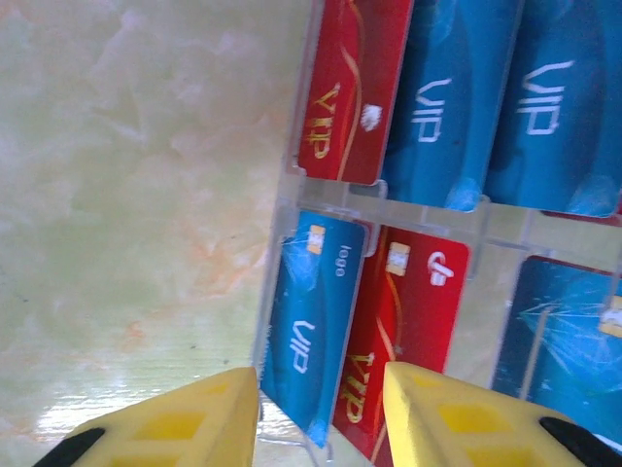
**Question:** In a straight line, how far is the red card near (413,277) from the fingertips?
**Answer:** 0.050m

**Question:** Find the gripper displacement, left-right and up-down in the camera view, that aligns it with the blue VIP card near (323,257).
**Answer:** Right 0.002m, then up 0.003m

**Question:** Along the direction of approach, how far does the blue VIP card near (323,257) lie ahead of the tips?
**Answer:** 0.059m

